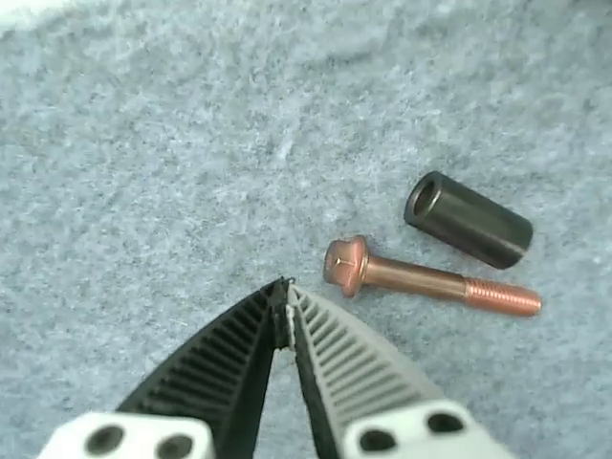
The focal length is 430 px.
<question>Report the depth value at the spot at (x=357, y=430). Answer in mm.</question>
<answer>Looks like 74 mm.</answer>
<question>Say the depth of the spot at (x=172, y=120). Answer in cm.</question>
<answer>12.7 cm or so.</answer>
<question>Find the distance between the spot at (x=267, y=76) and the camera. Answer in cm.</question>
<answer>Maybe 12.1 cm.</answer>
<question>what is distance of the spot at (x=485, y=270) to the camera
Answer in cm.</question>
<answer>14.8 cm, roughly.</answer>
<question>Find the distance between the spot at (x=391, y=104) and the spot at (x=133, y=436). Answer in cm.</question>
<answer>Roughly 10.3 cm in a straight line.</answer>
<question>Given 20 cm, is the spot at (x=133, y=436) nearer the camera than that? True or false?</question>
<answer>True</answer>
